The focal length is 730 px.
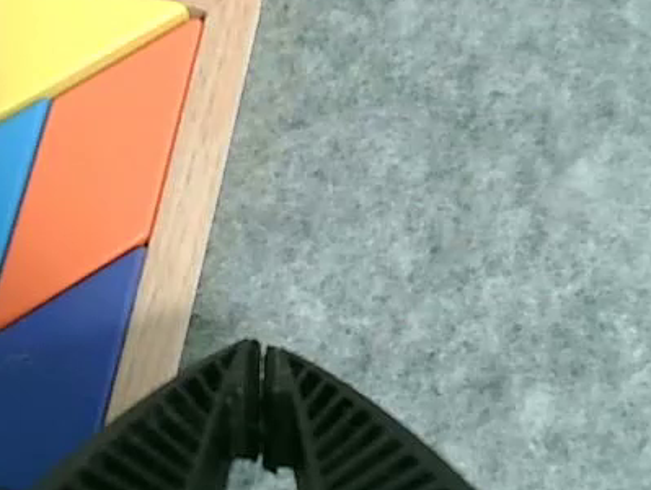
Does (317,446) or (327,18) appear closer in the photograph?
(317,446)

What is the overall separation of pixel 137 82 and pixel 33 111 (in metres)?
0.02

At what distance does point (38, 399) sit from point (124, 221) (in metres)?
0.04

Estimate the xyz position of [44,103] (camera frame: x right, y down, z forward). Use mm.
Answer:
(-56, -28, 146)

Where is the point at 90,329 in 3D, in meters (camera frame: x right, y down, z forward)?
(-0.044, 0.016, 0.137)

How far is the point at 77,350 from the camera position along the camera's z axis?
0.14 meters

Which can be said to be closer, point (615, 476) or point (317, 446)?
point (317, 446)

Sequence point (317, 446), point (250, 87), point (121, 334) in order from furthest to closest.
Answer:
point (250, 87) → point (121, 334) → point (317, 446)

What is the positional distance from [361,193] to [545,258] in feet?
0.13

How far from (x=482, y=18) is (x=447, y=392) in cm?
8.4

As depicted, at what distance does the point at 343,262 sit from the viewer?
15.2 cm

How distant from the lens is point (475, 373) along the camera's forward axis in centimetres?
14.9

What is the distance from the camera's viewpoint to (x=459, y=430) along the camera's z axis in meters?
0.15

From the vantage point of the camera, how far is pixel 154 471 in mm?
96

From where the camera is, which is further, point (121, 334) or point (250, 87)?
point (250, 87)

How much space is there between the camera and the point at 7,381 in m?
0.13

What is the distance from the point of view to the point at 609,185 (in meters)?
0.16

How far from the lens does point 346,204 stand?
155 millimetres

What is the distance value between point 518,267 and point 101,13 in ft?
0.33

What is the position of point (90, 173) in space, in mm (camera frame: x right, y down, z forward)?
(-46, -14, 144)

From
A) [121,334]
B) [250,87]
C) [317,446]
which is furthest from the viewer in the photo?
[250,87]

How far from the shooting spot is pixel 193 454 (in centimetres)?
9.9

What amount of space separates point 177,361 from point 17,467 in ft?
0.11
